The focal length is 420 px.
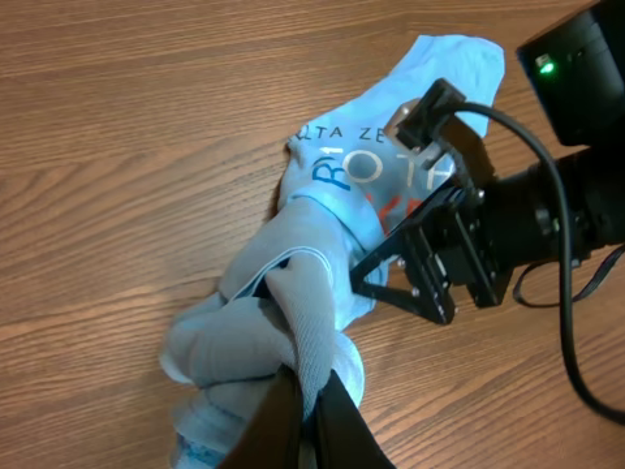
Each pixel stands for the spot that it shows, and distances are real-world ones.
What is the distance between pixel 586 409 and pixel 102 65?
0.585 metres

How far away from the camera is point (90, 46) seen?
15.16 inches

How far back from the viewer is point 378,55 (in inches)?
17.51

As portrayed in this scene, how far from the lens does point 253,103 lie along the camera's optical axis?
409 millimetres

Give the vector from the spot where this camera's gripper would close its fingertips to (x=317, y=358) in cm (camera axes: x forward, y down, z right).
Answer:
(-0.6, -0.8, 0.2)

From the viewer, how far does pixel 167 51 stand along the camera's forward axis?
0.399 m

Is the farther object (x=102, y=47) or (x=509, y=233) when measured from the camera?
(x=102, y=47)

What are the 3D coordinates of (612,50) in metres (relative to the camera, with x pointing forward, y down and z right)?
(0.190, -0.083, 0.136)

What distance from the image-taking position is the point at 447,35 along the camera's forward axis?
44.8 centimetres

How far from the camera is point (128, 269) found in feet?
1.195

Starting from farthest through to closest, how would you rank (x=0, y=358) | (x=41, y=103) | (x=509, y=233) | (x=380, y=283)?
1. (x=41, y=103)
2. (x=0, y=358)
3. (x=380, y=283)
4. (x=509, y=233)

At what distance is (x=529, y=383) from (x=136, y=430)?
0.374 metres

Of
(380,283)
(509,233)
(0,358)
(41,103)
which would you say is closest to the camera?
(509,233)

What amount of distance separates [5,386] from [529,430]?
1.556ft

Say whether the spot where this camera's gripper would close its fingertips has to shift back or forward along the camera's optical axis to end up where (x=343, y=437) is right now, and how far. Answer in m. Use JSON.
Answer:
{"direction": "back", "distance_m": 0.033}

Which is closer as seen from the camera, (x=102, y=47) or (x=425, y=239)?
(x=425, y=239)

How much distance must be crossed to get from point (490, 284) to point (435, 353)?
0.185 m

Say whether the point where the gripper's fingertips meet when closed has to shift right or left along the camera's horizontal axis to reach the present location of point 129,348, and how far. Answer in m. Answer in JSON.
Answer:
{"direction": "left", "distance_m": 0.153}

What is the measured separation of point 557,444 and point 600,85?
0.378 meters

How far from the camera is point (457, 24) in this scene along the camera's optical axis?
47.1cm

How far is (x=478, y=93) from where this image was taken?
0.442 meters

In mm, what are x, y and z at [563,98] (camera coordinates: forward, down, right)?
(209, -67, 124)

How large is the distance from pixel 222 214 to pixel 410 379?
23.6cm

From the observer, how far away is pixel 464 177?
256mm

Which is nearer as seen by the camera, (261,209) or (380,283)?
(380,283)

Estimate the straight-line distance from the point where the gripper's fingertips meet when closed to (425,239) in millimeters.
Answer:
174

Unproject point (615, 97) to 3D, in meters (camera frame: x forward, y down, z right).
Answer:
(0.196, -0.064, 0.141)
